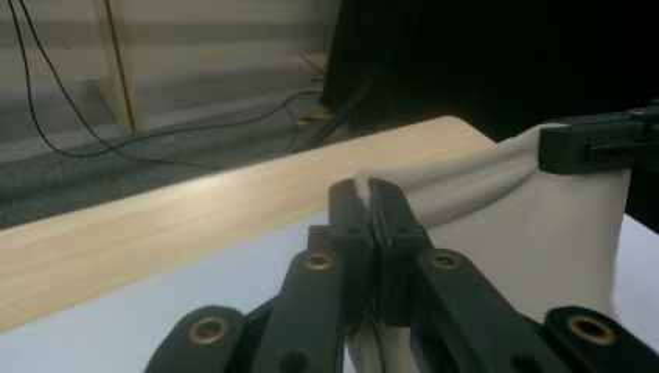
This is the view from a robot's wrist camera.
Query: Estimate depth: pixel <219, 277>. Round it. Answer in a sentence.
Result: Looking through the camera, pixel <219, 277> is about 24 cm away.
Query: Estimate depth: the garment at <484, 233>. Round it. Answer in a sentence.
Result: Looking through the camera, the garment at <484, 233> is about 19 cm away.
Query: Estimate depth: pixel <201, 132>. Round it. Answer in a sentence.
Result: Looking through the camera, pixel <201, 132> is about 145 cm away.
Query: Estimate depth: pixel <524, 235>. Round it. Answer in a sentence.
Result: Looking through the camera, pixel <524, 235> is about 19 cm away.
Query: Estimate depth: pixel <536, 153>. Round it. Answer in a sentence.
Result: Looking through the camera, pixel <536, 153> is about 18 cm away.
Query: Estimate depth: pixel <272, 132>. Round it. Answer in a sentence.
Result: Looking through the camera, pixel <272, 132> is about 157 cm away.
